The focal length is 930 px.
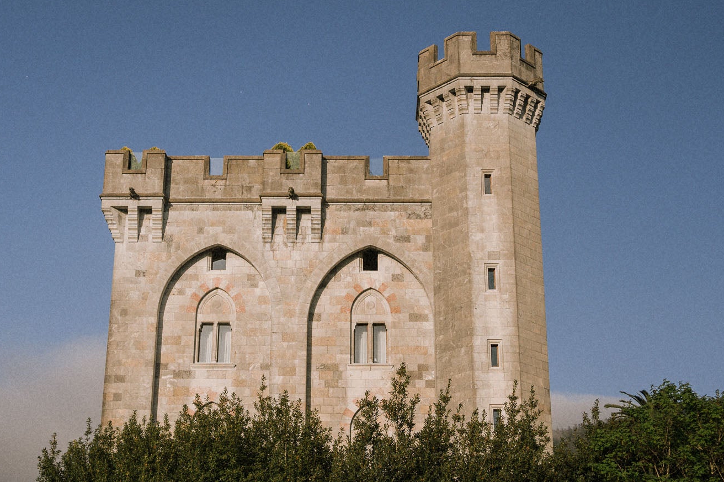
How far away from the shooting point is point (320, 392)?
1192 inches

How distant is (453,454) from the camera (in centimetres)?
2280

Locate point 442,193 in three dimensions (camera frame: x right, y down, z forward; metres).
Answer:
(2.72, -1.61, 31.52)

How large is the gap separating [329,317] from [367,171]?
550 cm

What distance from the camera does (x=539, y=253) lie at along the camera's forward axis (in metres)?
30.7

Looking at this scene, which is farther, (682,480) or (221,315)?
(221,315)

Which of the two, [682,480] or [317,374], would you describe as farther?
[317,374]

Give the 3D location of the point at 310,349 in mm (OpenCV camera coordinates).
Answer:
(-1694, 3609, 30755)

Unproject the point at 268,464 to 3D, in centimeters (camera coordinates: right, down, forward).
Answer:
(-227, 543, 2246)

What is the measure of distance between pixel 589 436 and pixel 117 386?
14.9m

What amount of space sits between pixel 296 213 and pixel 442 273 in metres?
5.45

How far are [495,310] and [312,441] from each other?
8.36 metres

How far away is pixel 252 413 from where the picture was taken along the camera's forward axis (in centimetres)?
2966

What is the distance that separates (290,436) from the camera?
76.7ft

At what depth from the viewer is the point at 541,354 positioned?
29155 millimetres

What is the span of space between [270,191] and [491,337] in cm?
904

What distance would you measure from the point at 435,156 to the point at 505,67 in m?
3.79

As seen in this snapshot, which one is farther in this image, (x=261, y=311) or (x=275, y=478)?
(x=261, y=311)

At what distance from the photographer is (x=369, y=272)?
31942mm

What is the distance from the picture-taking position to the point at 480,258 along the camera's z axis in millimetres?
29869

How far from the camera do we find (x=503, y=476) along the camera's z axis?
880 inches
